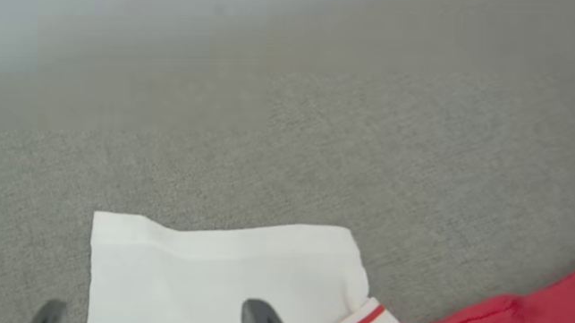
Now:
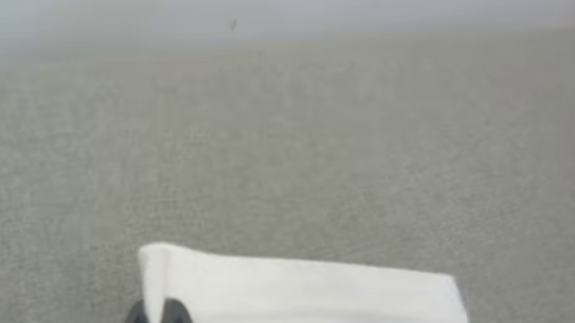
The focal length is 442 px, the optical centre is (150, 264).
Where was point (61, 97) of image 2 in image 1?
[57, 103]
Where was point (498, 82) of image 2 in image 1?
[466, 27]
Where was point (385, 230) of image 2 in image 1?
[340, 180]
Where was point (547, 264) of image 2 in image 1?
[503, 194]
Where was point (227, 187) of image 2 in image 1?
[197, 160]
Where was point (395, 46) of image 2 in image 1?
[361, 8]
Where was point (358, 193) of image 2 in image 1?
[316, 151]
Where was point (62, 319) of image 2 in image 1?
[64, 280]
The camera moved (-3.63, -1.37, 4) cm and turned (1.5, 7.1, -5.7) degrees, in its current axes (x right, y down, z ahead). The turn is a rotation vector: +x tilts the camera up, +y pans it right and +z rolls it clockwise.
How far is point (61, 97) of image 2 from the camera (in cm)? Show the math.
Match in image 1: (57, 103)
Lens distortion: small
Corrected for the turn = (57, 103) rotated by (-1.5, -7.1, 5.7) degrees = (16, 100)
Shift in x = 16 − 61 = -45 px
Pixels from centre = 16 − 150 = -134 px
Depth = (focal length × move right − pixels from centre × move ahead) / shift = (442 × (-3.63) − (-134) × 4) / (-45) = (-1604.46 − (-536)) / (-45) = -1068.46 / (-45) = 23.7 cm
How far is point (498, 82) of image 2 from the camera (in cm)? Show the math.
Match in image 1: (466, 27)
Lens distortion: too large to triangulate
Depth ≈ 28.1 cm
